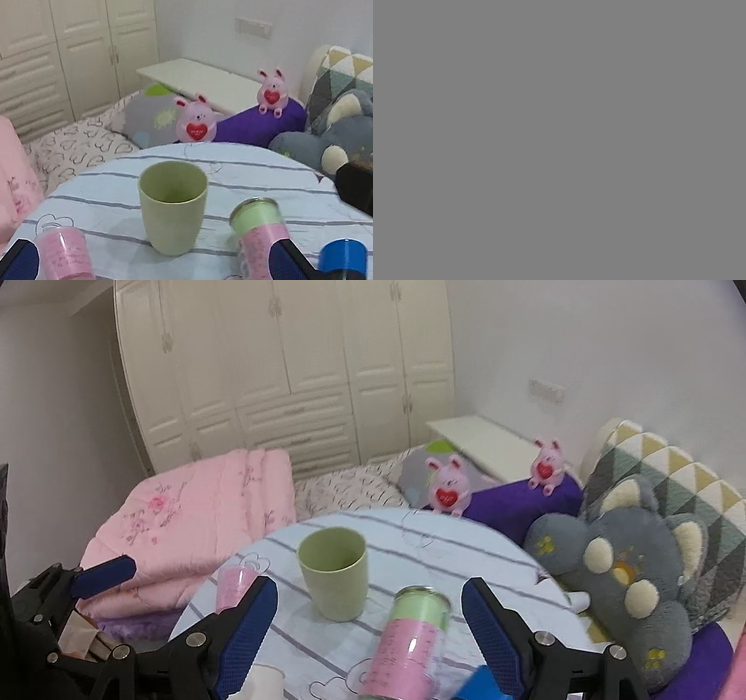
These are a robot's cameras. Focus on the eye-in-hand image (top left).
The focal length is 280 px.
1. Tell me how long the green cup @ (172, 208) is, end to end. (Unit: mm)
117 mm
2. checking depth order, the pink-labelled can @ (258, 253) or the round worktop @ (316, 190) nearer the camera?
the pink-labelled can
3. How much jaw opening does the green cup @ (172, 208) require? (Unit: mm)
70 mm
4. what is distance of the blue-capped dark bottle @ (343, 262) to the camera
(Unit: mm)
230 mm
